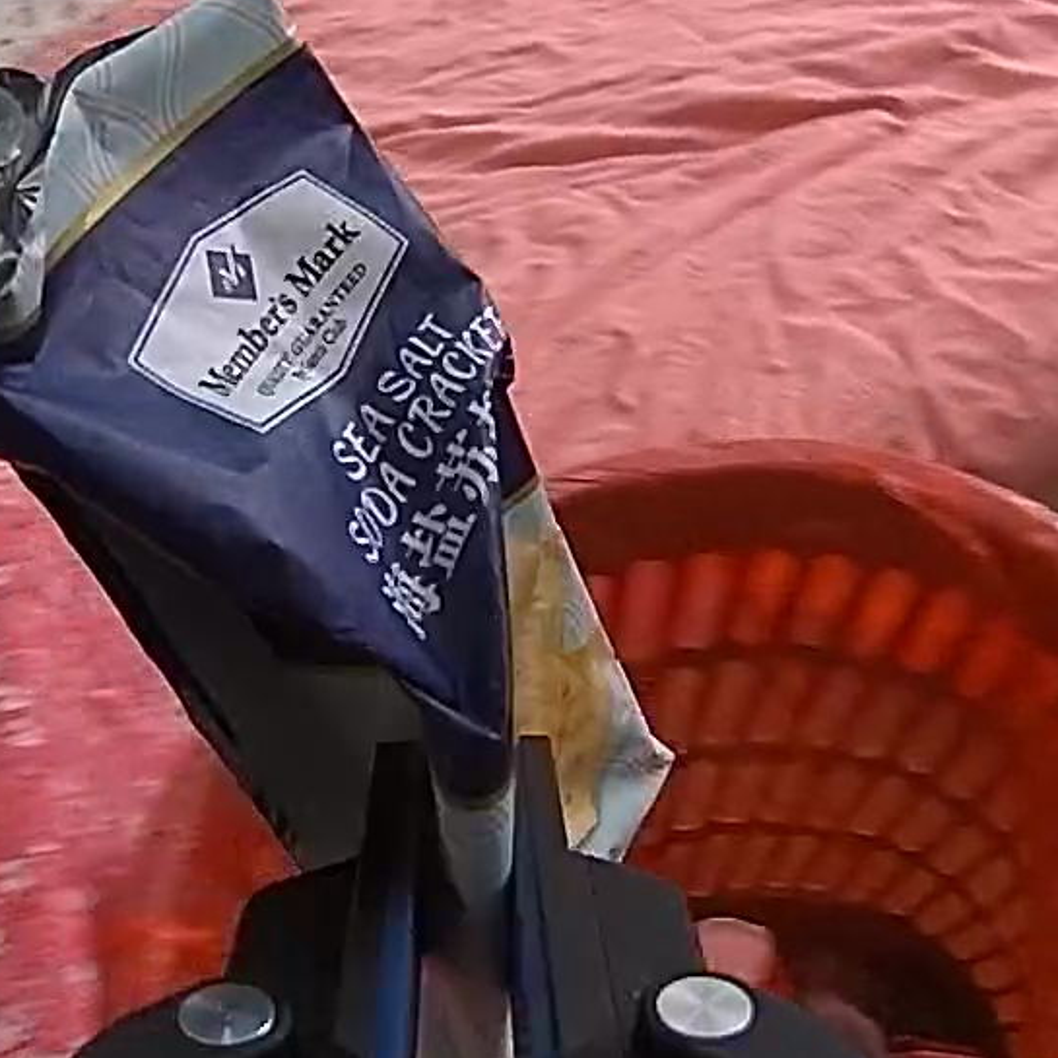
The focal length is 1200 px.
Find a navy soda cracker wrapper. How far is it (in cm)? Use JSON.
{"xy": [162, 282], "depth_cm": 9.4}
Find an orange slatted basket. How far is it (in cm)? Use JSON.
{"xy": [959, 756], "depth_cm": 31.1}
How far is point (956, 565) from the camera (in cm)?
27.7
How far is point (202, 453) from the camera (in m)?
0.089
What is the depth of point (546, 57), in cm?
119.8
